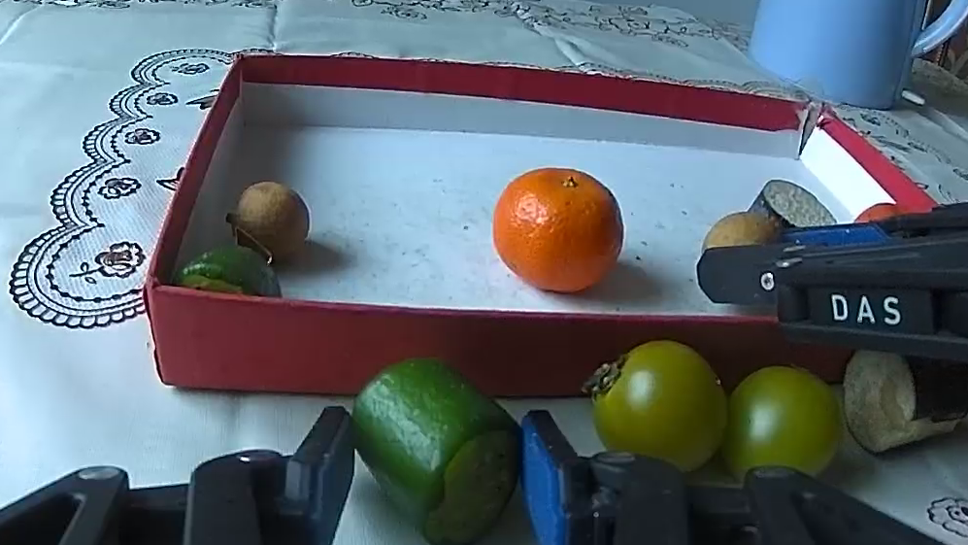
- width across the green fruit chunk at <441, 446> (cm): 4.0
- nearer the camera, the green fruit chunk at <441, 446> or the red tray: green fruit chunk
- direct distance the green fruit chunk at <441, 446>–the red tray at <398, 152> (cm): 20.3
